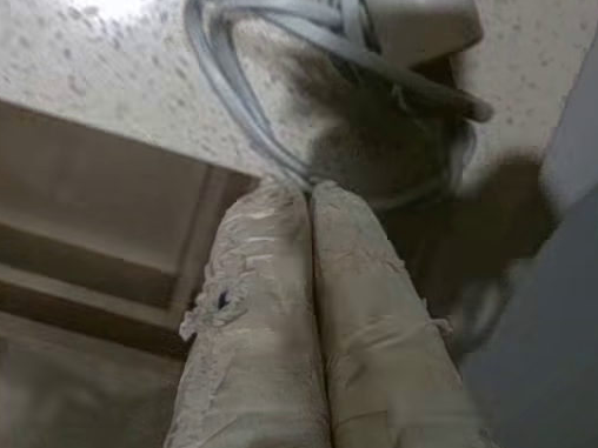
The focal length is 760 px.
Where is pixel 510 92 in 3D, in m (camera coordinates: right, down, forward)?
(0.086, -0.054, 0.327)

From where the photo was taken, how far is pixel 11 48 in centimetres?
30.8

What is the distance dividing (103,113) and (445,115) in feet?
0.467

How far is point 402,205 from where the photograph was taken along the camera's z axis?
0.329m

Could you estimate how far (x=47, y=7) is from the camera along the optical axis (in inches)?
12.07

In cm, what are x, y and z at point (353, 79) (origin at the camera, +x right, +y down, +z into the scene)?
(2.1, -5.9, 31.6)

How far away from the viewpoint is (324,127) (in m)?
0.324

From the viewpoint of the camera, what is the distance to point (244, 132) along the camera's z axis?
322mm

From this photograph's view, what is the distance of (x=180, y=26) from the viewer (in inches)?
12.29

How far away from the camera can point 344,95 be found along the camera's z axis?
321 mm

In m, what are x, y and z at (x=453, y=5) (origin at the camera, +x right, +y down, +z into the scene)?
(0.051, -0.074, 0.266)

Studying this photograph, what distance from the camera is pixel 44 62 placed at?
31.1cm

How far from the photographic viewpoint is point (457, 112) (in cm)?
31.8

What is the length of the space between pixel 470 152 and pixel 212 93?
0.112m
